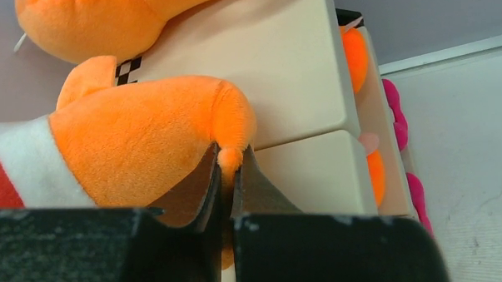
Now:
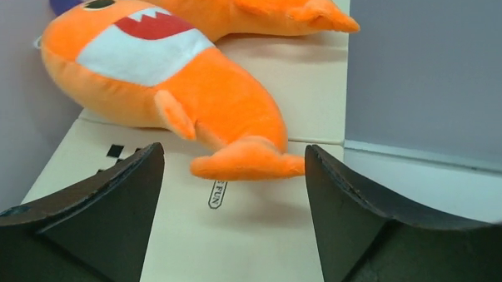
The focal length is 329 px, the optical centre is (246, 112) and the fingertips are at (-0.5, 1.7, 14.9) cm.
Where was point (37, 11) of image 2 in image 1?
out of view
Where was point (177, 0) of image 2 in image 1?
[65, 19]
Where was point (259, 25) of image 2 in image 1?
out of view
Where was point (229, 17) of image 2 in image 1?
[147, 5]
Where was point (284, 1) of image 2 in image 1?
out of view
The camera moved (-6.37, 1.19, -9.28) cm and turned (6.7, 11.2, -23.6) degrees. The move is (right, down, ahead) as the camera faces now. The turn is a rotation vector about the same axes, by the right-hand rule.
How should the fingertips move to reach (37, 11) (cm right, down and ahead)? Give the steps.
In image 1: out of view, so can't triangulate
Depth ≈ 28.3 cm
Right of the camera ≈ -18.3 cm
Down from the camera ≈ -8.9 cm
Offset = (right, down, depth) − fingertips = (-18.3, -8.9, 28.3) − (-0.5, 1.7, 14.9) = (-17.8, -10.6, 13.4) cm
Is that point where the fingertips would close? no
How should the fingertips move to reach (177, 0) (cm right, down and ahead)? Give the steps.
In image 1: (65, 19)
Lens distortion: small
With the camera's turn undone = (65, 19) rotated by (-6.7, -11.2, 23.6) degrees = (34, -33)
Parallax in x = 34 − 177 = -143 px
Pixels from centre = 34 − 246 = -212 px
Depth = (focal length × move right − pixels from centre × move ahead) / parallax = (329 × (-6.37) − (-212) × (-9.28)) / (-143) = (-2095.73 − 1967.36) / (-143) = -4063.09 / (-143) = 28.4 cm
Right of the camera = (x − centre x) × depth / focal length = (177 − 246) × 28.4 / 329 = -6.0 cm
Down from the camera = (y − centre y) × depth / focal length = (0 − 112) × 28.4 / 329 = -9.7 cm
Offset = (right, down, depth) − fingertips = (-6.0, -9.7, 28.4) − (-0.5, 1.7, 14.9) = (-5.5, -11.4, 13.5) cm
Is that point where the fingertips would close? no
